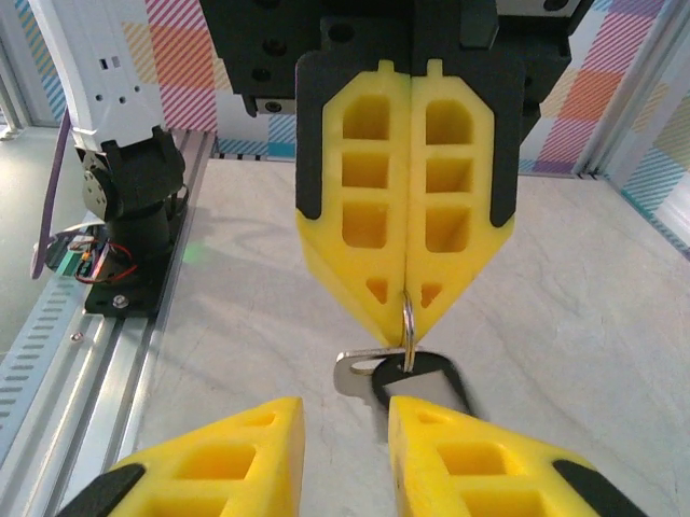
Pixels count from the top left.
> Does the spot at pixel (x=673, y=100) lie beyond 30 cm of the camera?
Yep
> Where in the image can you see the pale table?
(x=582, y=323)
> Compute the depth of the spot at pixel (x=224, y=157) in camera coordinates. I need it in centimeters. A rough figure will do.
71
